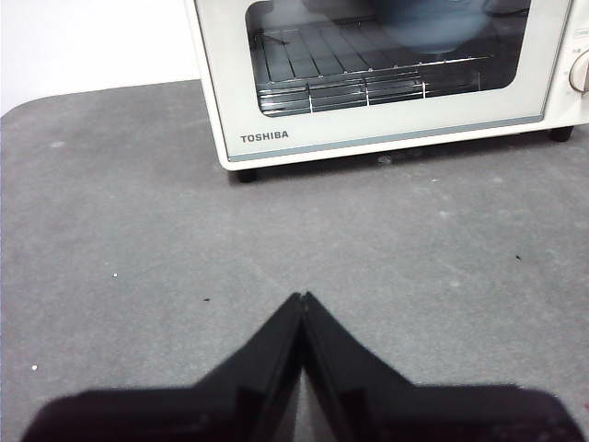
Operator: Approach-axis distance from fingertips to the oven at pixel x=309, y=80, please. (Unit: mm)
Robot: 256 mm along the approach axis.
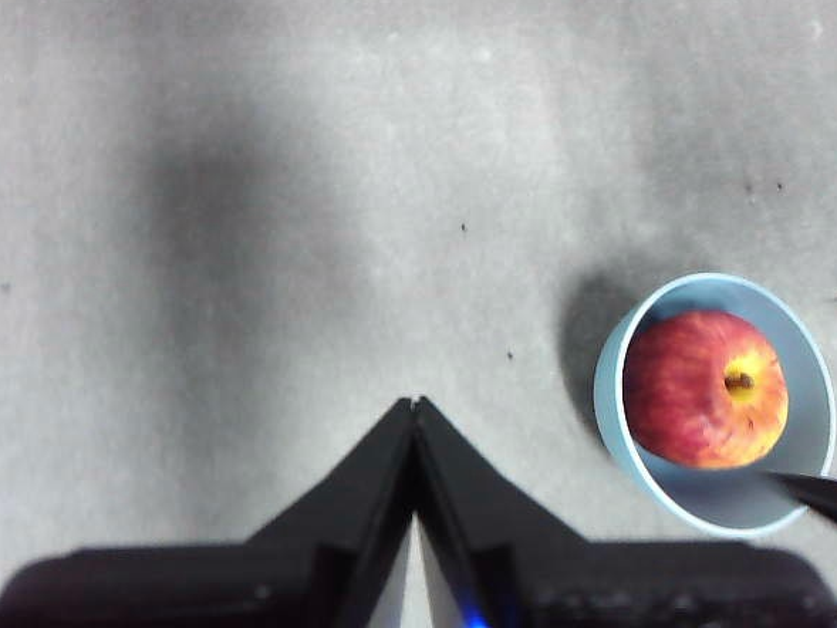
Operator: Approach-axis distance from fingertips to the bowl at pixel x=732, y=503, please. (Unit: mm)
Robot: 154 mm along the approach axis.
